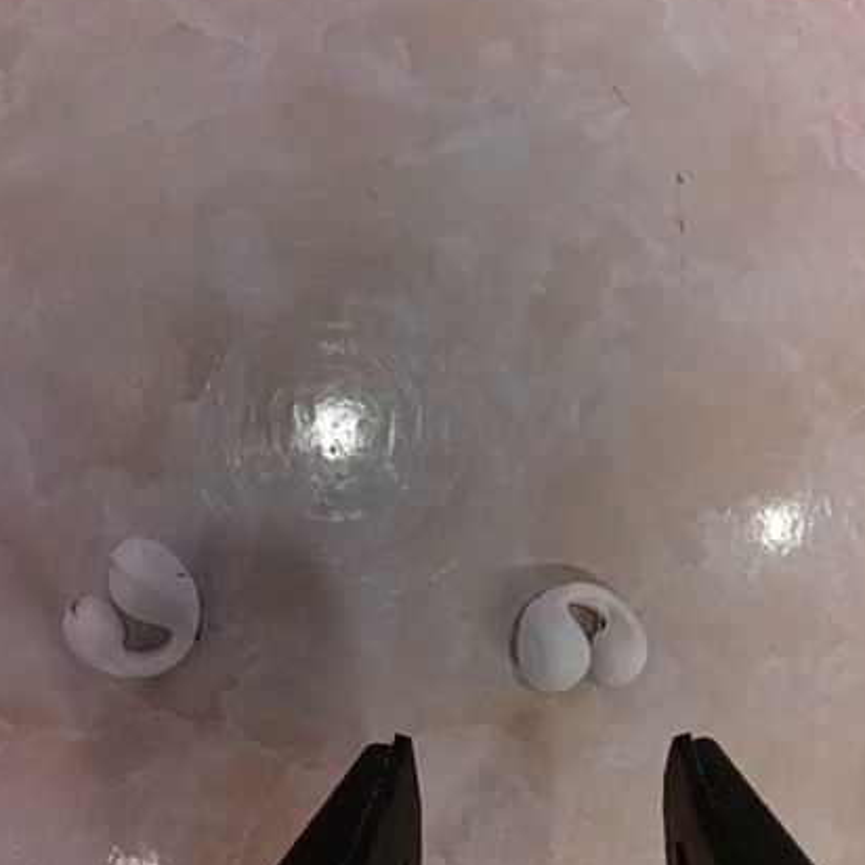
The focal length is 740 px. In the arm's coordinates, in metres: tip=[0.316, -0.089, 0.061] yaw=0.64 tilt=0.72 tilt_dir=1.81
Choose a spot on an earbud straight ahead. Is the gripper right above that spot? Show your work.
Earbud straight ahead: at (578, 639)
Going straight down, the gripper lands at: (454, 702)
Gap right in the picture ≈ 0.023 m
Gap up in the picture ≈ 0.014 m
Picture right, in the arm's axes = (cos(yaw), sin(yaw)) = (cos(0.64), sin(0.64)) = (0.802, 0.597)
Picture up, in the arm's axes = (-sin(yaw), cos(yaw)) = (-0.597, 0.802)
Move = gap right × picture right + gap up × picture up = 0.023 × (0.802, 0.597) + 0.014 × (-0.597, 0.802) = (0.010, 0.025) m
Target = tip + move = (0.316, -0.089) + (0.010, 0.025) = (0.326, -0.064) m
Length of the move = √(0.010² + 0.025²) = 0.027 m
Lined up (within 0.02 m)? 0.027 ≥ 0.02, so no
